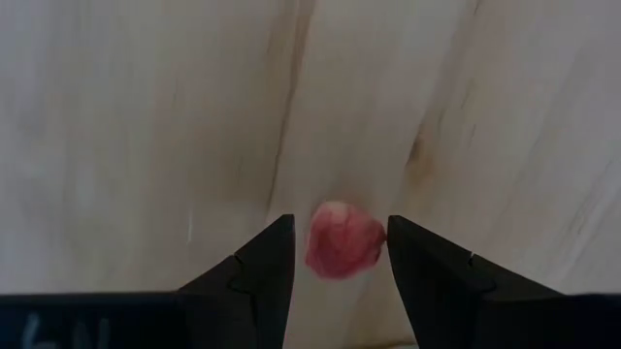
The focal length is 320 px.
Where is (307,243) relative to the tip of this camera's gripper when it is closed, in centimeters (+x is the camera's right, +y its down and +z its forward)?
(-1.2, 0.7, 1.4)

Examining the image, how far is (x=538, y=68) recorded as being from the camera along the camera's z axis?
11.1cm

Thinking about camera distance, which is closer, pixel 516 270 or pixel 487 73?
pixel 487 73

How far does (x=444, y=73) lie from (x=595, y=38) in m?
0.056

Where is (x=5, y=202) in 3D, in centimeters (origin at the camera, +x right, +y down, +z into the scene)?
(-10.6, 0.8, 10.7)

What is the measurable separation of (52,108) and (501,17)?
149 mm

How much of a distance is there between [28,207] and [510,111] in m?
0.177

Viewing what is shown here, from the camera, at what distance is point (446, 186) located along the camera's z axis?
124 millimetres

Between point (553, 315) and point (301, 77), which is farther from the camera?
point (301, 77)

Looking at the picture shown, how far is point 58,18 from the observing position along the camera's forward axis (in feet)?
0.297

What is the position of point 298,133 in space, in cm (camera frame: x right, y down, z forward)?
(-0.5, -1.5, 11.0)

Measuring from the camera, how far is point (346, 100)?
0.108 metres

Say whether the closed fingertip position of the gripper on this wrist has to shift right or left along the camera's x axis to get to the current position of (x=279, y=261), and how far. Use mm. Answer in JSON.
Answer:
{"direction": "left", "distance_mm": 18}

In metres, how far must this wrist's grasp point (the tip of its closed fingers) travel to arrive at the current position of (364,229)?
0.010

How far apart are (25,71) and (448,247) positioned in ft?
0.433

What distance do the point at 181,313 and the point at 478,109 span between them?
11.7cm

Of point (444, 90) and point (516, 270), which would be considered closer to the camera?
point (444, 90)

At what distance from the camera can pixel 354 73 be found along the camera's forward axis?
0.345 ft

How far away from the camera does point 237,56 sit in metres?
0.099

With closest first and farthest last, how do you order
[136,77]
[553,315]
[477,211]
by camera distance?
[553,315]
[136,77]
[477,211]

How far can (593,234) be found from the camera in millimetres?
140

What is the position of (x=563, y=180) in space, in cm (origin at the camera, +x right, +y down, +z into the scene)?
(10.4, 0.1, 12.9)

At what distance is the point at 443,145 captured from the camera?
11.8cm

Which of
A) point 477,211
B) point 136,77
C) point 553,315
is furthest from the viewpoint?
point 477,211

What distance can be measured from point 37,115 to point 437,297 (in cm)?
12.8

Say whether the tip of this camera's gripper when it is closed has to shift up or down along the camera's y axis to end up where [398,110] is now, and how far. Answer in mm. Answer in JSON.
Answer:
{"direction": "up", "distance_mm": 43}

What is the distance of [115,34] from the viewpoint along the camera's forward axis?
0.094 metres
